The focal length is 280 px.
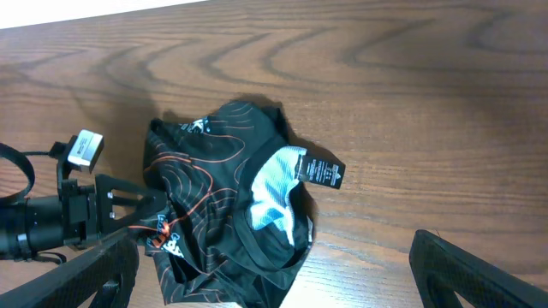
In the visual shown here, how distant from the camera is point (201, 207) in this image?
33.6cm

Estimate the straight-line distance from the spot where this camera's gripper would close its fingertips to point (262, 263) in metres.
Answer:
0.22

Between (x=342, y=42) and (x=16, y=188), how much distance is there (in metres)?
0.58

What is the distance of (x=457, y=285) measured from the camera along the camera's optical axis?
0.228ft

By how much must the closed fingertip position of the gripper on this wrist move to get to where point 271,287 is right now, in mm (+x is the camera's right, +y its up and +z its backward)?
(0, -119, -219)

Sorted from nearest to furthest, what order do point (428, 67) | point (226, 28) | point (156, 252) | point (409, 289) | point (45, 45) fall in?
point (409, 289) → point (428, 67) → point (156, 252) → point (226, 28) → point (45, 45)

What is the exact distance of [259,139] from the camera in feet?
1.11

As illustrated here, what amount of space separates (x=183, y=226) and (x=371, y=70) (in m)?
0.29

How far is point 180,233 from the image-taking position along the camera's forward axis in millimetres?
327

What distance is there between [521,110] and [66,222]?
0.48 m

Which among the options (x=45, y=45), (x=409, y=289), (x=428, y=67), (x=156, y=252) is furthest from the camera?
(x=45, y=45)

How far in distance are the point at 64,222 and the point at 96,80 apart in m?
0.28

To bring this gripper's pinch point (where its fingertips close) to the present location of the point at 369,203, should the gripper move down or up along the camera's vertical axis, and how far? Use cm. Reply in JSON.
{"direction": "down", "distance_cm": 2.2}

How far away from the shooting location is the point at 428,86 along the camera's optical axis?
313 mm

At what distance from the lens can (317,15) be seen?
1.189 ft

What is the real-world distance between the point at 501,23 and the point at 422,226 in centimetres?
23.7

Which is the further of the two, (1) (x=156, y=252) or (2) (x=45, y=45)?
(2) (x=45, y=45)

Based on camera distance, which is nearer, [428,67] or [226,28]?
[428,67]

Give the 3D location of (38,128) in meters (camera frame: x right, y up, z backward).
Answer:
(-0.406, 0.042, -0.480)

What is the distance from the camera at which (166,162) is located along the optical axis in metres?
0.35

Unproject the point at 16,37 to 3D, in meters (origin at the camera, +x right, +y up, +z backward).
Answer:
(-0.490, 0.222, -0.531)

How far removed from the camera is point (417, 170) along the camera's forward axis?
0.998ft

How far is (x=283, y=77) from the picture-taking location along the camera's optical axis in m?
0.36

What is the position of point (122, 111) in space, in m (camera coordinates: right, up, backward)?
(-0.234, 0.064, -0.433)

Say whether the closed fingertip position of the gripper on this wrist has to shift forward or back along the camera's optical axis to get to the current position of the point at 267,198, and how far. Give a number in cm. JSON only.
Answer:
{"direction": "forward", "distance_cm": 21.5}

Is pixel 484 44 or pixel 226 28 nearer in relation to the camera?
pixel 484 44

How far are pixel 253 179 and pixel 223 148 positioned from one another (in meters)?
0.06
